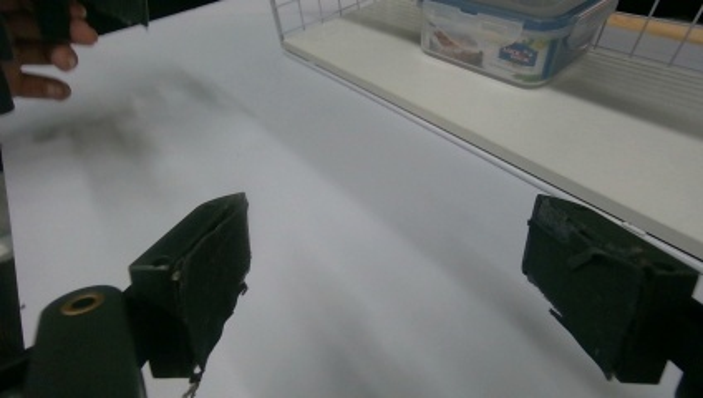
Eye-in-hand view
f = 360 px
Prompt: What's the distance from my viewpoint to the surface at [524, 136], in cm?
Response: About 22.2 cm.

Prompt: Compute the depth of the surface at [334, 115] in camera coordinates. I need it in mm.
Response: I'd say 285 mm.

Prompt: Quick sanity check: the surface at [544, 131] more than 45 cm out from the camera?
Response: No

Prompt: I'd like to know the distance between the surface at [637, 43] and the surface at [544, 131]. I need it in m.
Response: About 0.155 m, straight-line.

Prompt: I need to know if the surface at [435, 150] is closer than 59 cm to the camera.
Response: Yes

